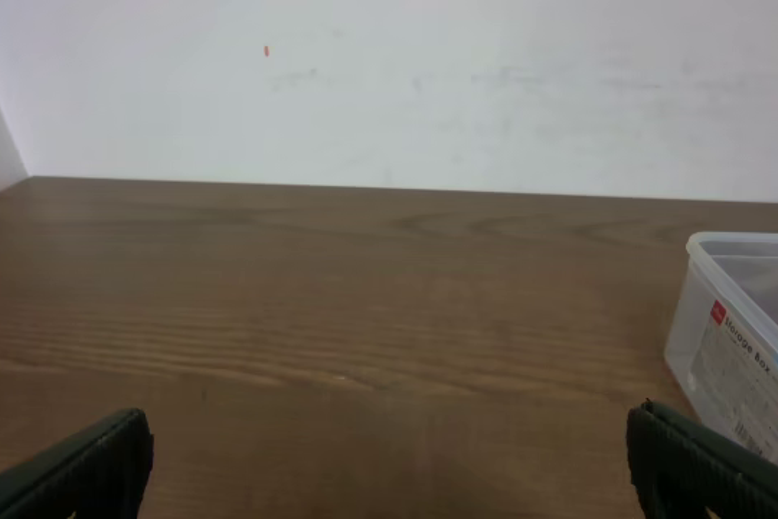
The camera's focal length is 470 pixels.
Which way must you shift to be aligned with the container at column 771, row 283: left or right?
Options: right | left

right

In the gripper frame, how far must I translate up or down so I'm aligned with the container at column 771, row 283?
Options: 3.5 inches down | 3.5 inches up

3.5 inches down

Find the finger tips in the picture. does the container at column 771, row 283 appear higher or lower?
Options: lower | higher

higher

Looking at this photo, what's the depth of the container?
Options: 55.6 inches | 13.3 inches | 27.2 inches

13.3 inches

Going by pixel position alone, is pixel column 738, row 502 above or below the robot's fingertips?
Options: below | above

below

